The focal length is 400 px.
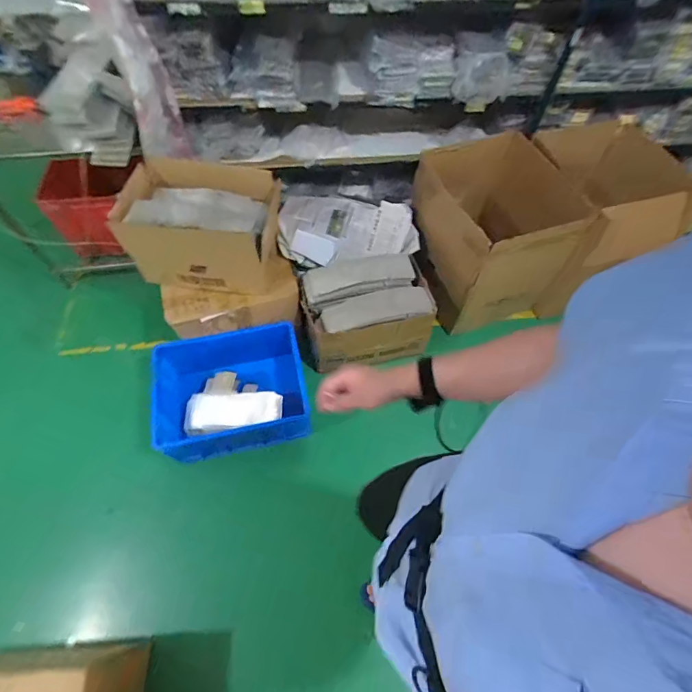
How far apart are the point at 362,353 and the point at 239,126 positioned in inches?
46.21

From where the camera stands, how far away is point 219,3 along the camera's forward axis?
131.1cm

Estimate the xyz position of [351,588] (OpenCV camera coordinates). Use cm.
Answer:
(1.8, 84.4, 139.4)

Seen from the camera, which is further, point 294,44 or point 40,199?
point 40,199

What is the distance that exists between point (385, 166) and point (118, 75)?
1.248 m

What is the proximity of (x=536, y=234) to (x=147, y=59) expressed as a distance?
149.9 centimetres

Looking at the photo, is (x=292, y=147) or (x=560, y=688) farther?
(x=292, y=147)

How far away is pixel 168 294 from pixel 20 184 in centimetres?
95.9

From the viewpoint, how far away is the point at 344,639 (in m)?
1.327

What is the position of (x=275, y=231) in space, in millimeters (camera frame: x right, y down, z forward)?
(-296, -483, 1685)

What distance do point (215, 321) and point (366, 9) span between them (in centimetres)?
127.8

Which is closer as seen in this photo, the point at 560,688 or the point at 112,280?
the point at 560,688

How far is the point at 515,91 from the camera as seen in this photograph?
6.598 ft

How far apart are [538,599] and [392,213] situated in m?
1.907

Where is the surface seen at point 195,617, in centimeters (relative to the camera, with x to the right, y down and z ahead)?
(-64.6, 116.6, 171.8)

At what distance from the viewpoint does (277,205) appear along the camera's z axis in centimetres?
218.2

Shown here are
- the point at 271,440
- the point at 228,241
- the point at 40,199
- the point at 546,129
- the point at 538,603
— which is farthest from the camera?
the point at 546,129

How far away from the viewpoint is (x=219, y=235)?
4.602ft

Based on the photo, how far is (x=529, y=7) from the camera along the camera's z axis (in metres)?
1.709

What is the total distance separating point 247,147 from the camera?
1.935 meters

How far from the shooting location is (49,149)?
174.4 centimetres

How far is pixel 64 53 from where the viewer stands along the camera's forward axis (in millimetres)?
1850

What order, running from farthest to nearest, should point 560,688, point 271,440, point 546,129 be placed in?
point 546,129
point 271,440
point 560,688
